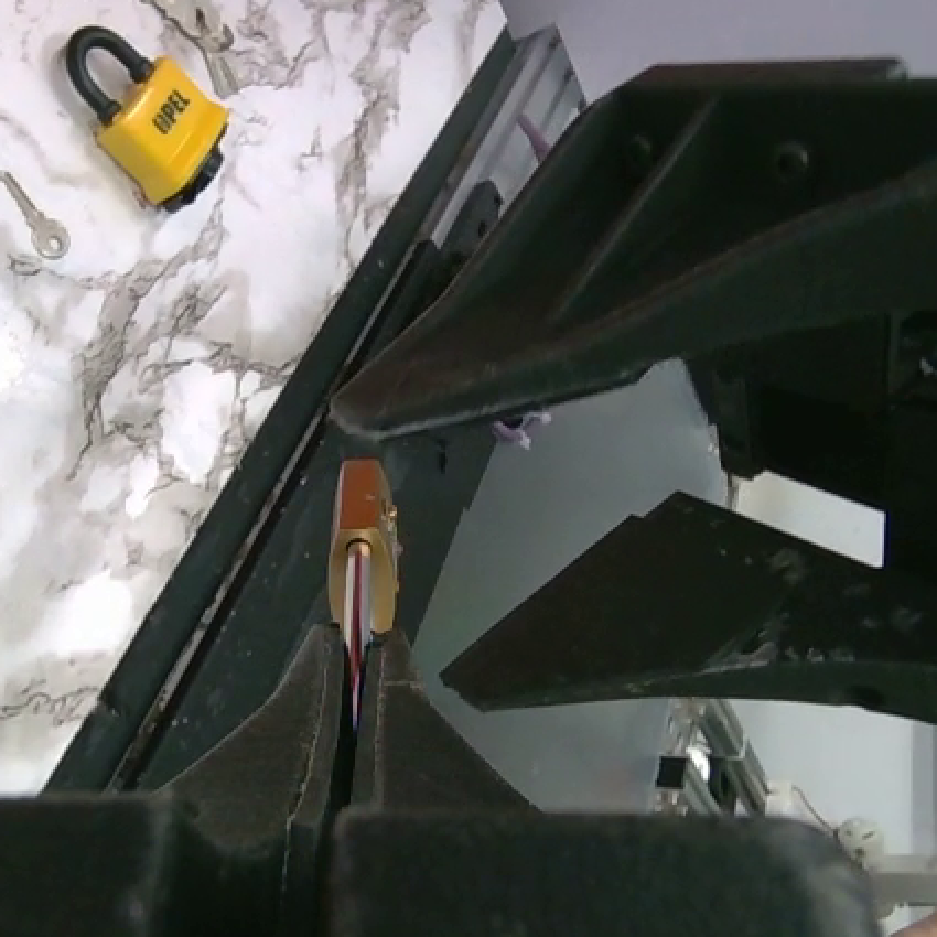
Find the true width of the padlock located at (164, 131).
4.5 cm
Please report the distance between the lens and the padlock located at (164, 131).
34.4 cm
